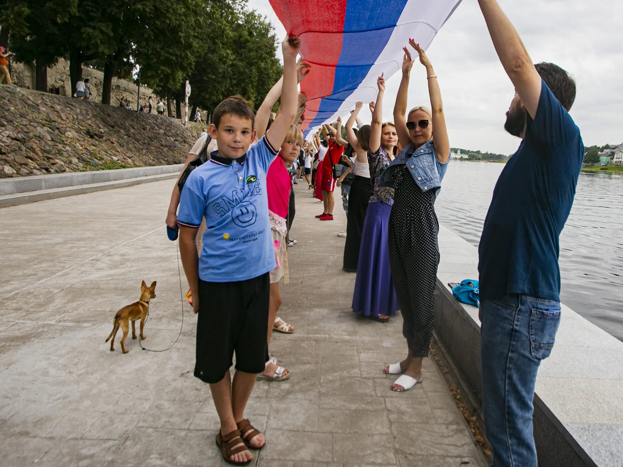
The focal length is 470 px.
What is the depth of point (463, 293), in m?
3.865
